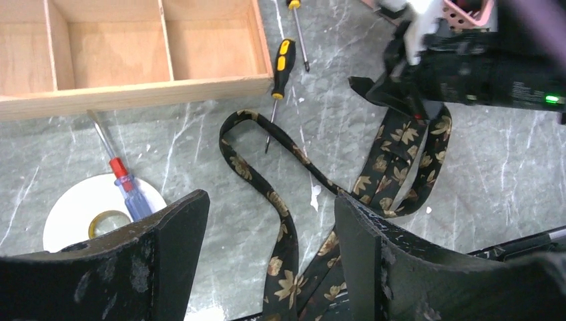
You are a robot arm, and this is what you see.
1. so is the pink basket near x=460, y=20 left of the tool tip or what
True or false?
false
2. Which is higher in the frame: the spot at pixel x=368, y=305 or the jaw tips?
The jaw tips are higher in the frame.
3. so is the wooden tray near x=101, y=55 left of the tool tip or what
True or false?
true
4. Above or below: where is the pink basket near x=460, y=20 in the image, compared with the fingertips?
The pink basket near x=460, y=20 appears above the fingertips in the image.
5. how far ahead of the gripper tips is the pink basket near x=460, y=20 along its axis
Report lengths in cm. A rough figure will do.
That'd be 33 cm.
